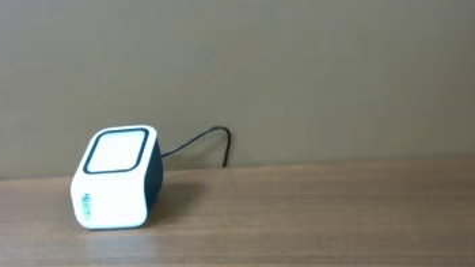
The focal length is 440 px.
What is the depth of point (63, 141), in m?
0.664
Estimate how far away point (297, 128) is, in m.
0.610
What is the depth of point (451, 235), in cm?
43.0
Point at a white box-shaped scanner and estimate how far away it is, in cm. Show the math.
Pixel: (116, 187)
Endpoints: (73, 177), (162, 177)
Size in pixels = 162 - 73 = 89 px
Actual size ≈ 10.4 cm
Depth = focal length × actual size / size in pixels = 440 × 10.4 / 89 = 51.4 cm
